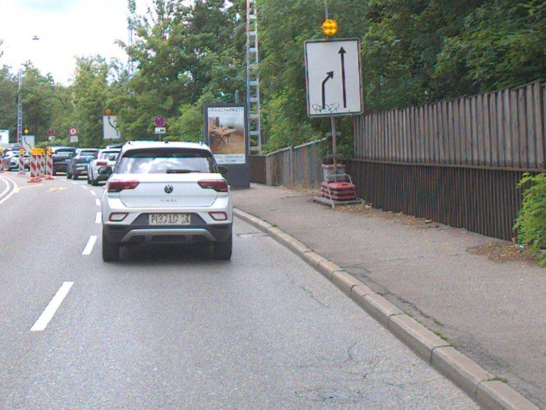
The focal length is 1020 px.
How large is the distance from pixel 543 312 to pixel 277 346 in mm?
2125

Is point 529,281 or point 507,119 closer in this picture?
point 529,281

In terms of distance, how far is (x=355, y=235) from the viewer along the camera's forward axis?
15.5 metres

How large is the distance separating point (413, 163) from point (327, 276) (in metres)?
7.04

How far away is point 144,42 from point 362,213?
46127 millimetres

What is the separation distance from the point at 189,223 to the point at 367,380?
6029 millimetres

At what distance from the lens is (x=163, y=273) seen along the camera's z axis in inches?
481

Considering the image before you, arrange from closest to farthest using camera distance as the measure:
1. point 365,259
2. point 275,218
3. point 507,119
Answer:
point 365,259 → point 507,119 → point 275,218

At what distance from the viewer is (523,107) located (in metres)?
13.3

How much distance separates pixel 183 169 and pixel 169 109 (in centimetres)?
4827

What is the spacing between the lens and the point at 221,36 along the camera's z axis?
64042 millimetres

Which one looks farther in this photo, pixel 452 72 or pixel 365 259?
pixel 452 72

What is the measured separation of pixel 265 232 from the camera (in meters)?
18.1

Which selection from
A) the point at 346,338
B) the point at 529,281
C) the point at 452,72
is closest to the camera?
the point at 346,338

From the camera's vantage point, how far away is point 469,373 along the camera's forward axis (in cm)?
664

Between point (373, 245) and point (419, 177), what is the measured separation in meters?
4.52

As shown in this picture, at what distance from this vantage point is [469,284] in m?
9.91

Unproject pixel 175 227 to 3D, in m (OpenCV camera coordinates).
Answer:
(-1.22, 0.27, 12.73)

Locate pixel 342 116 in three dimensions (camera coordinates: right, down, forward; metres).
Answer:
(1.65, -2.00, 24.17)

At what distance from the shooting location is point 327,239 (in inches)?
598

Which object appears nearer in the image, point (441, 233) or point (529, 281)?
point (529, 281)

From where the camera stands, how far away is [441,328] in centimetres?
781

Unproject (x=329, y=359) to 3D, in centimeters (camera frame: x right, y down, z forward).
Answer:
(41, 108, 761)
